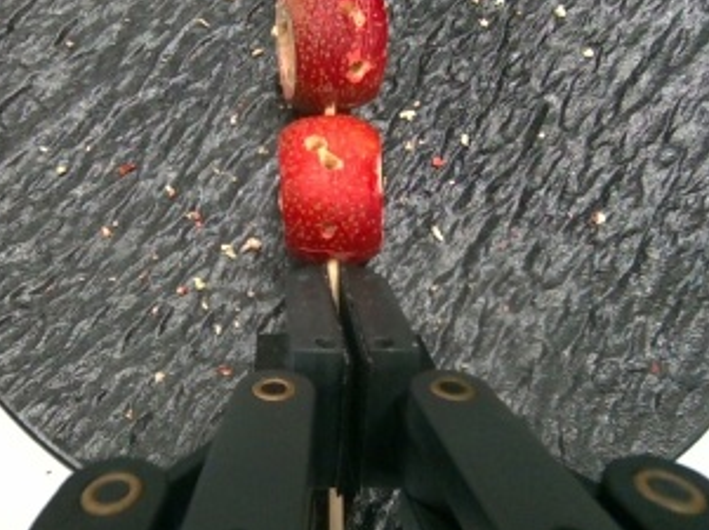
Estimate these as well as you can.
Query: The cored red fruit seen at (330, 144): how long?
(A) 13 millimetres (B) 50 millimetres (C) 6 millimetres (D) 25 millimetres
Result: D
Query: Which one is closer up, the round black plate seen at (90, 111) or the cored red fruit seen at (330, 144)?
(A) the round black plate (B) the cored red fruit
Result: B
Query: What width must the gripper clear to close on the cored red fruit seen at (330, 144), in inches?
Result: 0.7 inches
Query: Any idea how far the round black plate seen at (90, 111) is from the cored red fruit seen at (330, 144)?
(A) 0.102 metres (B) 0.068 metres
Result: B
